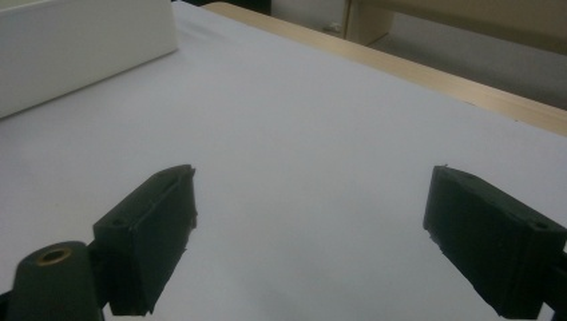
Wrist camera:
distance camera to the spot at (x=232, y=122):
11.9 in
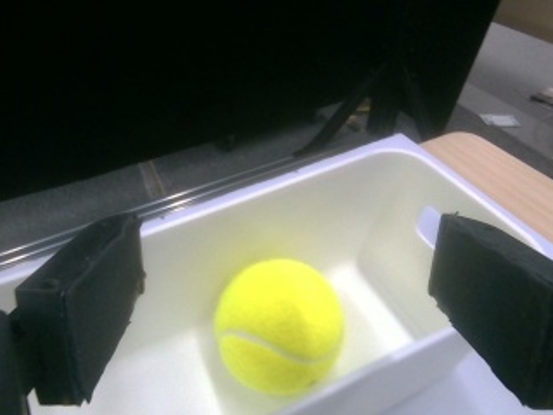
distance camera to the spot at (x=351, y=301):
9.8 in
